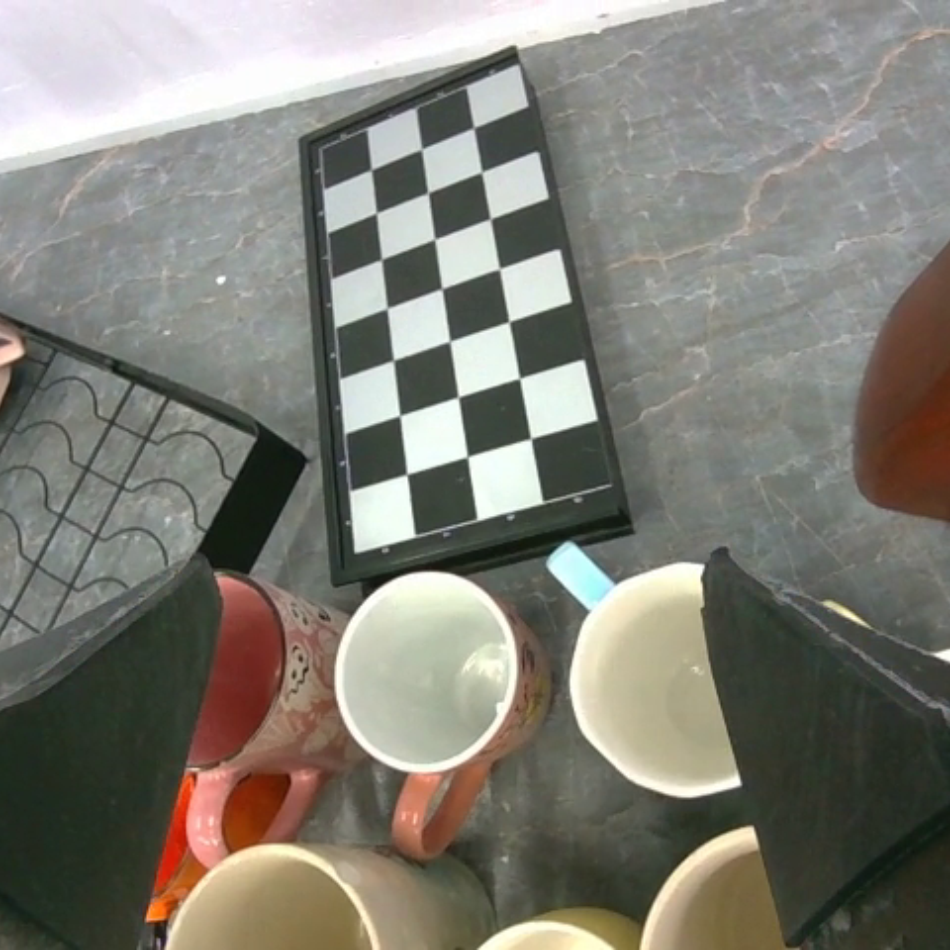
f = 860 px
Q1. Looking from the camera, should the label 'the orange cup at [258, 796] is on the right of the mug at [444, 681]' be rejected?
A1. yes

Q2. If the mug at [444, 681]'s image x-coordinate (increasing rightward) were mistakenly reported using the orange cup at [258, 796]'s, would the value be too large or too small?
A2. too small

